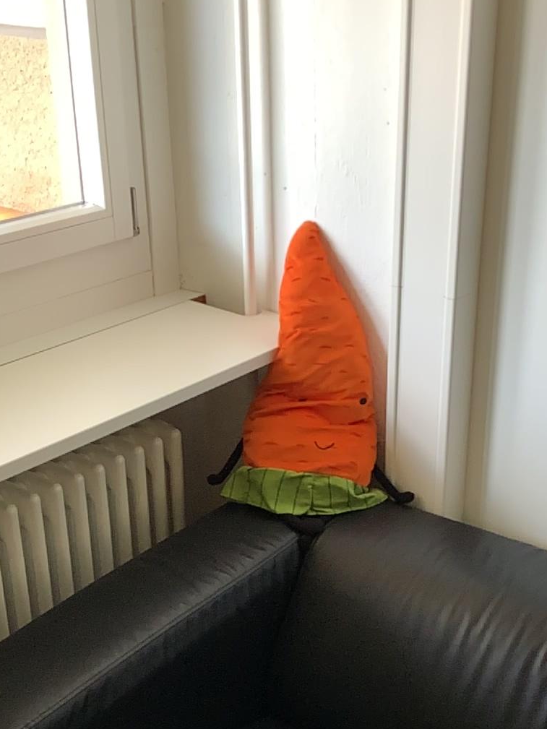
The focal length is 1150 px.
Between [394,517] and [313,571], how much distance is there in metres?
0.21

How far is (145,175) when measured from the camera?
2248 mm

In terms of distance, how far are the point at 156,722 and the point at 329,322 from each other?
0.72m

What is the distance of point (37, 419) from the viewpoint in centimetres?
172

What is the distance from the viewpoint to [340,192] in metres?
1.99

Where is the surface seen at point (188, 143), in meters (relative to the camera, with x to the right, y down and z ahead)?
(-0.16, -0.41, 2.20)

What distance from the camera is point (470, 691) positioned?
66.1 inches

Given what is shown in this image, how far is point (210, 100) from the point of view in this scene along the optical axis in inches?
82.3

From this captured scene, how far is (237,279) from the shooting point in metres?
2.14

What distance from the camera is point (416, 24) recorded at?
1.74 meters

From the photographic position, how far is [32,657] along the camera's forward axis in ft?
6.00

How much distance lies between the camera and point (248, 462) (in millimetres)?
1985

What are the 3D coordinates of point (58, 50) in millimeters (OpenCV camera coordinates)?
(-376, -547, 2092)

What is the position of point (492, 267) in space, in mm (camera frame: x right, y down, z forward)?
(354, -155, 1866)

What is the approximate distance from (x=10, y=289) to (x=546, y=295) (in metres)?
0.90
